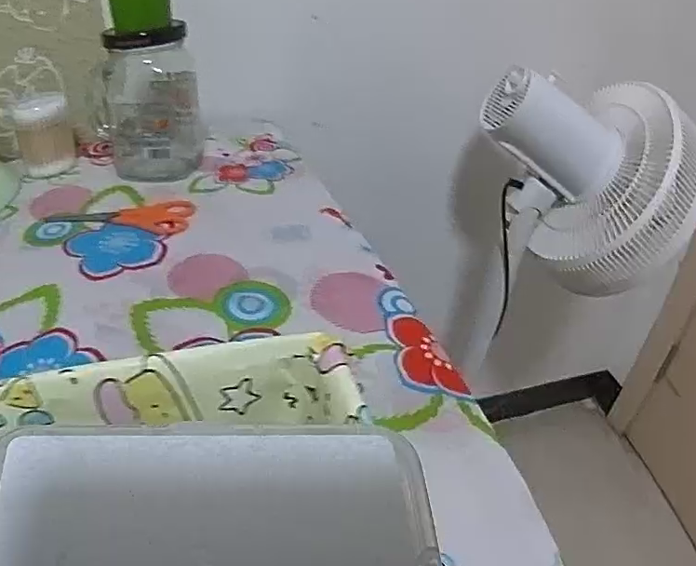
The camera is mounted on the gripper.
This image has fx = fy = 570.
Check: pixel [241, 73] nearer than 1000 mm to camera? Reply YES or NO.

YES

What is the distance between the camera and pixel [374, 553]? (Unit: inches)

3.5 in

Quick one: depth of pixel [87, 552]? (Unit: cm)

7.9 cm

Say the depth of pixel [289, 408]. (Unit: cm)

20.1 cm

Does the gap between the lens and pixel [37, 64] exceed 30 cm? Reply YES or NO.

YES

